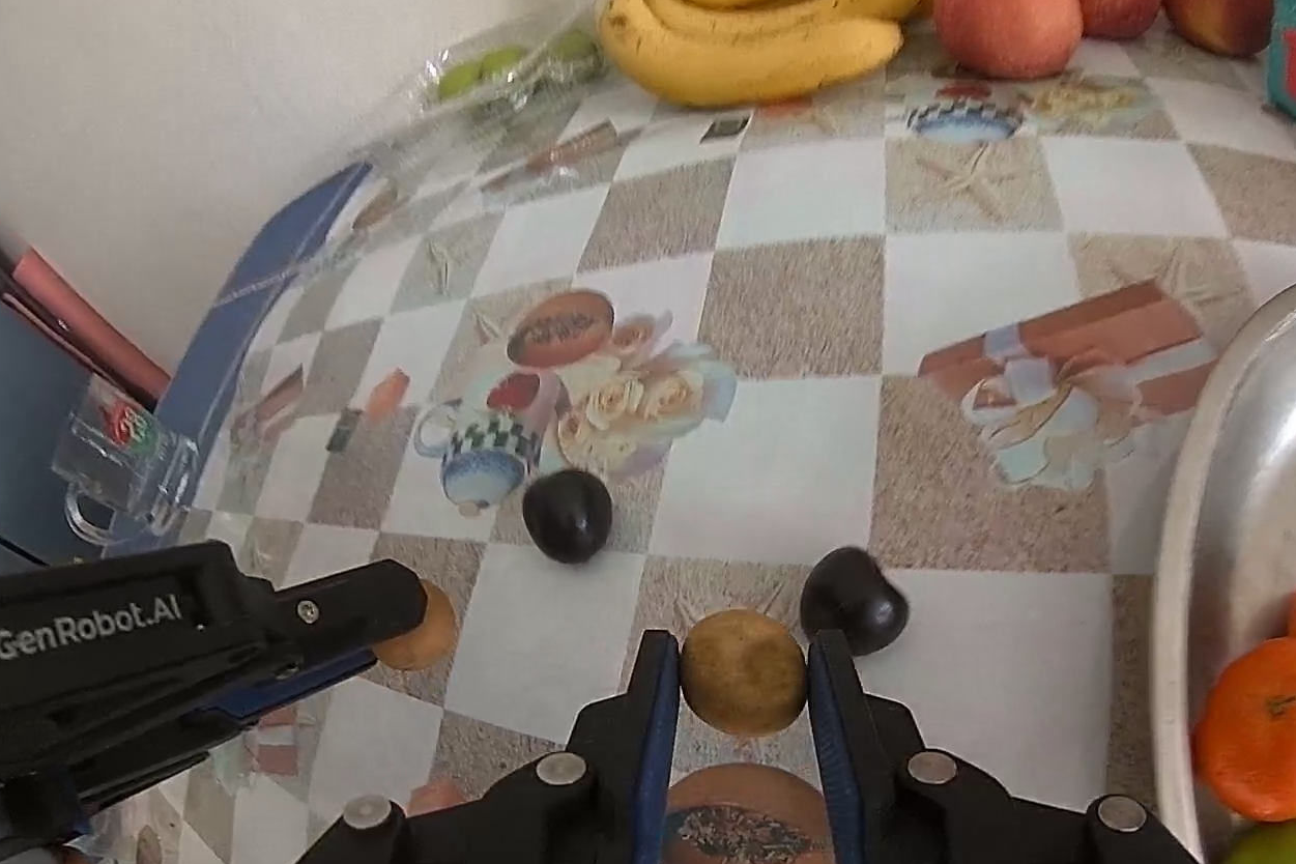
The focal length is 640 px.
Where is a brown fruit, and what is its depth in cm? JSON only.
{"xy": [741, 660], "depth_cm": 11.8}
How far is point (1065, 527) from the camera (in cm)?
15.2
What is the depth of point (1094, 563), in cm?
14.5
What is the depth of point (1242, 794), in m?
0.086
